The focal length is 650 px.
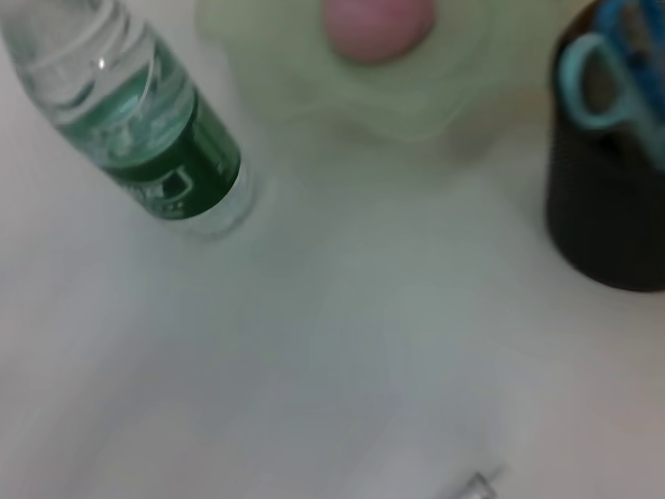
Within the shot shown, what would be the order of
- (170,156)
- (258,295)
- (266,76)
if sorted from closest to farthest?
(170,156) → (258,295) → (266,76)

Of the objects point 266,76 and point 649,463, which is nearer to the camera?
point 649,463

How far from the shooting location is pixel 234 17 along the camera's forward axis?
406 millimetres

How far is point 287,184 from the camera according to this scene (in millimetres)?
358

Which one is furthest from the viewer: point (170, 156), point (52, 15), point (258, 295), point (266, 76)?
point (266, 76)

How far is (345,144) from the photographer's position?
360 mm

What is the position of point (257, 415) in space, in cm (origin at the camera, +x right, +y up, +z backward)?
(-3.5, -7.8, -30.6)

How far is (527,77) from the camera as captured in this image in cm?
34.7

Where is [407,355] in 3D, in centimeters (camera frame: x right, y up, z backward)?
(3.4, -4.9, -30.1)

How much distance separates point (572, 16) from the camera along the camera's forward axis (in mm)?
352

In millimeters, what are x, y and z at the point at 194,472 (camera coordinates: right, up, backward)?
(-63, -102, -302)

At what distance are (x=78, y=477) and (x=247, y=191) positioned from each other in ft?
0.530

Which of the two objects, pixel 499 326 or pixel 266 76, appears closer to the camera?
pixel 499 326

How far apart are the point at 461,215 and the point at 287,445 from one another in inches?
5.44

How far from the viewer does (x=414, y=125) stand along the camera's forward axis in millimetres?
353

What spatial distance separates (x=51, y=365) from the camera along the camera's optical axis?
345 mm

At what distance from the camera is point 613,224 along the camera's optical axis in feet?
0.798

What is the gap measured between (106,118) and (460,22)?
209 mm

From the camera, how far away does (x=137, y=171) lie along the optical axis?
0.938 ft

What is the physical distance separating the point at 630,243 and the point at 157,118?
0.194 m

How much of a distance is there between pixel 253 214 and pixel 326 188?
0.137ft

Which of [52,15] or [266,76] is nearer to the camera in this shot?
[52,15]

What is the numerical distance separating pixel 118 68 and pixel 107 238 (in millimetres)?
141
